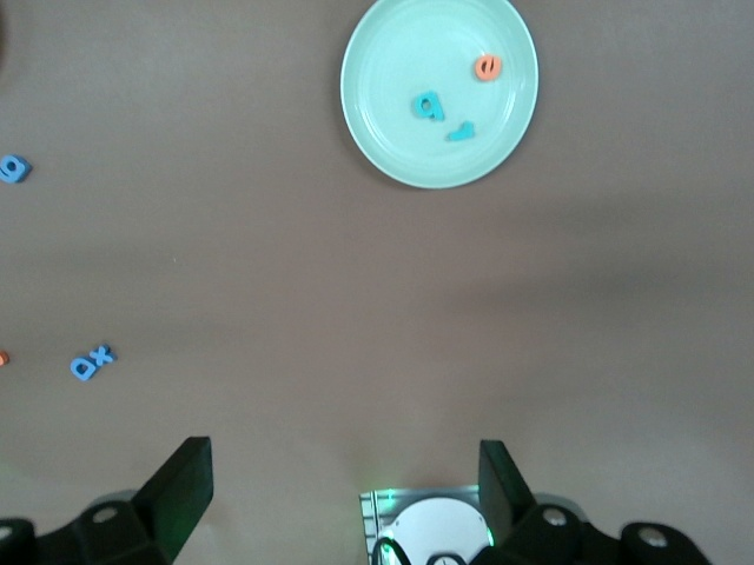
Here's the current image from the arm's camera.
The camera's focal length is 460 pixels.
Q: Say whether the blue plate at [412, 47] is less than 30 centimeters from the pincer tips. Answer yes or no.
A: No
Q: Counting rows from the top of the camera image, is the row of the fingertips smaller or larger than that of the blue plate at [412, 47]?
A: Larger
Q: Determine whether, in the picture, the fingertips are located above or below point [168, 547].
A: Above
